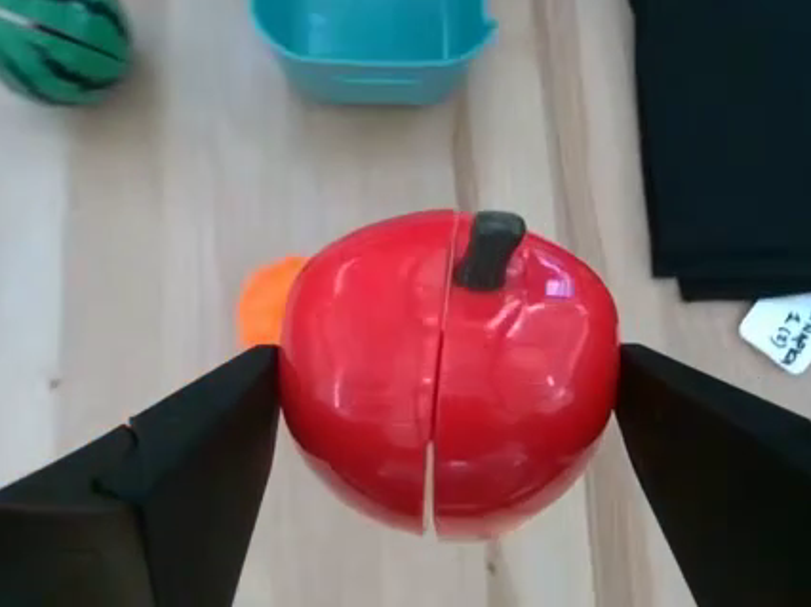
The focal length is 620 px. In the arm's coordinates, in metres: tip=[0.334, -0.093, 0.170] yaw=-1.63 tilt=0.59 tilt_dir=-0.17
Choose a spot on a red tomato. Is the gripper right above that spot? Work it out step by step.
Red tomato: at (450, 370)
Where the gripper would land: (454, 377)
Offset right in the picture ≈ -0.005 m
Offset up in the picture ≈ 0.000 m
Picture right, in the arm's axes = (cos(yaw), sin(yaw)) = (cos(-1.63), sin(-1.63)) = (-0.059, -0.998)
Picture up, in the arm's axes = (-sin(yaw), cos(yaw)) = (0.998, -0.059)
Move = offset right * picture right + offset up * picture up = -0.005 * (-0.059, -0.998) + 0.000 * (0.998, -0.059) = (0.000, 0.005) m
Goal = tip + move = (0.334, -0.093) + (0.000, 0.005) = (0.334, -0.088) m
Length of the move = sqrt(0.000^2 + 0.005^2) = 0.005 m
Lined up (within 0.02 m)? 0.005 < 0.02, so yes
